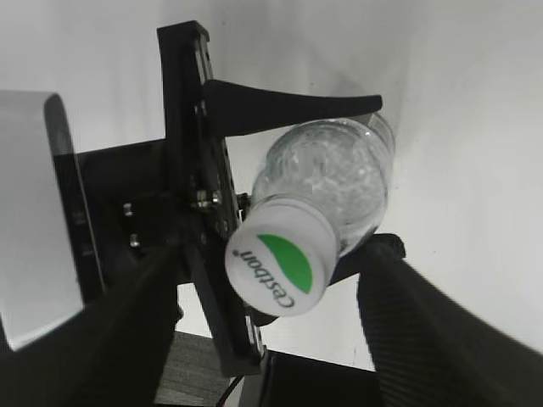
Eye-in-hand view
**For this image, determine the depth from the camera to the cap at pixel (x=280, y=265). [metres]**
0.116 metres.

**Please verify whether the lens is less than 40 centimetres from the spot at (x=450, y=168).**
Yes.

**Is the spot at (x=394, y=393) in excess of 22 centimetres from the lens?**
No.

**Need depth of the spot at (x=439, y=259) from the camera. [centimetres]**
29.3 centimetres.

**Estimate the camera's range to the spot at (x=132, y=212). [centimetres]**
15.4 centimetres.

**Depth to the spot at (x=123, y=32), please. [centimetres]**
30.7 centimetres.

